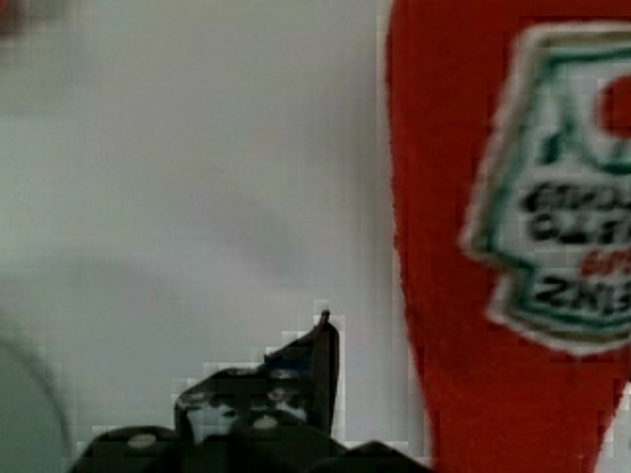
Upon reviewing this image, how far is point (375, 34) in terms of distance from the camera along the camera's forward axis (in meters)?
0.20

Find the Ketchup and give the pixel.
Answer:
[527,198]

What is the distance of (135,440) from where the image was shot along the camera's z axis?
9.9cm

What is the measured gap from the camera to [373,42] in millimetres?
201

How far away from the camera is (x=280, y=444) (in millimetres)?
97

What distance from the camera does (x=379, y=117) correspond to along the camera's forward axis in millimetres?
199

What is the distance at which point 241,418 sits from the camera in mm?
107

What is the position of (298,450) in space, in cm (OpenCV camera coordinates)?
(-0.3, 3.3, 9.5)

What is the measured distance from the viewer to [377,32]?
0.20 meters

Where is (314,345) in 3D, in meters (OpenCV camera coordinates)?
(0.000, 0.025, 0.138)

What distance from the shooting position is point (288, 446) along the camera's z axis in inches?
3.81
